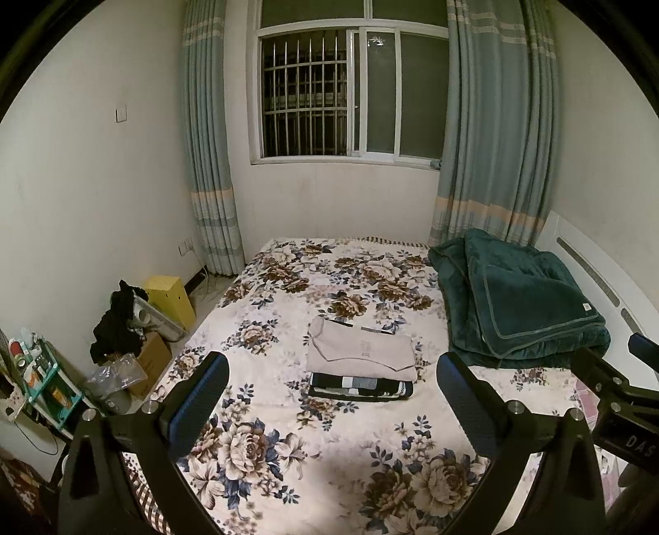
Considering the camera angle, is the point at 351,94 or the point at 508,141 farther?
the point at 351,94

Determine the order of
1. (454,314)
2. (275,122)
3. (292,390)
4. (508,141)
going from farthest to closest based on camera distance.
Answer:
1. (275,122)
2. (508,141)
3. (454,314)
4. (292,390)

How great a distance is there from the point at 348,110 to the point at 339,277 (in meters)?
1.229

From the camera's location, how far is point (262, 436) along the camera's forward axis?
0.626 m

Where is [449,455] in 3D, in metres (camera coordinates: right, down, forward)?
(0.351, 0.523, 0.558)

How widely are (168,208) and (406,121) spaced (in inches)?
74.00

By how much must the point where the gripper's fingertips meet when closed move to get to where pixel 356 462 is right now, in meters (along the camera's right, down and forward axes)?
(0.071, 0.473, 0.437)

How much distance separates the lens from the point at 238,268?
6.994ft

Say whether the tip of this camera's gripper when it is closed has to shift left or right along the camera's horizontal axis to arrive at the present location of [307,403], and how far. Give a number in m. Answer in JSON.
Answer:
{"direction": "left", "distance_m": 0.077}

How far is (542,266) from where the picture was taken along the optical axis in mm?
1081

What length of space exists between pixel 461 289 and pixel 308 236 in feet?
4.186

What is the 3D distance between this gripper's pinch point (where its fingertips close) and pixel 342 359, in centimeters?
58.9

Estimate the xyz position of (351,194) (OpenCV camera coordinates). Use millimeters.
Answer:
(143, -605, 1708)

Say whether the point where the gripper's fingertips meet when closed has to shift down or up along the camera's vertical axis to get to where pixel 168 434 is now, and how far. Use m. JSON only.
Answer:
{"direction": "down", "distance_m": 0.021}

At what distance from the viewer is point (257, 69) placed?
1364 mm

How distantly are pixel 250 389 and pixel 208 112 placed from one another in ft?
5.996

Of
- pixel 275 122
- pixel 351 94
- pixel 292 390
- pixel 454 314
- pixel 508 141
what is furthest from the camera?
pixel 275 122

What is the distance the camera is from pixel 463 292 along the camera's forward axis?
0.946m

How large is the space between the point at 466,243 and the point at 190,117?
206.9 centimetres

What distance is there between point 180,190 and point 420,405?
84.55 inches

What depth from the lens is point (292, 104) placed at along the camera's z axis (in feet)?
5.316

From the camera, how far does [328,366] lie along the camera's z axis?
683mm

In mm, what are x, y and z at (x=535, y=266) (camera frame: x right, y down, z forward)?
(1147, -76, 1084)

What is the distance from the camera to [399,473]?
53.1 centimetres

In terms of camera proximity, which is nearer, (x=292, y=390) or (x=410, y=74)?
(x=292, y=390)

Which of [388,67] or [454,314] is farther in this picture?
[388,67]

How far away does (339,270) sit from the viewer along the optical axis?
1357 mm
